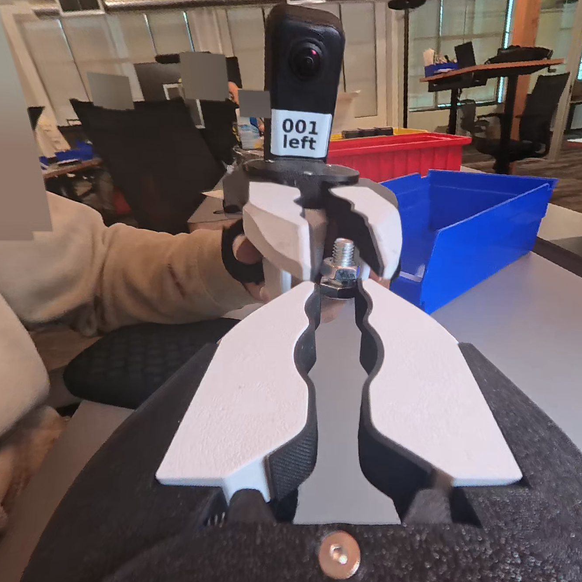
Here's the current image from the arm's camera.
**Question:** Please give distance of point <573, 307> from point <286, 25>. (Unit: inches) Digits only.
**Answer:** 14.9

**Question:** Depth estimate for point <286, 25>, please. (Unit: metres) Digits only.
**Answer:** 0.201

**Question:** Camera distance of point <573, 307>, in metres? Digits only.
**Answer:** 0.347

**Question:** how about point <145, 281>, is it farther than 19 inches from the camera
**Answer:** Nope.

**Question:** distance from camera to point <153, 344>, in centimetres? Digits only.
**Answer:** 36.9

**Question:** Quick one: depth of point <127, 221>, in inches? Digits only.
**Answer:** 161.3

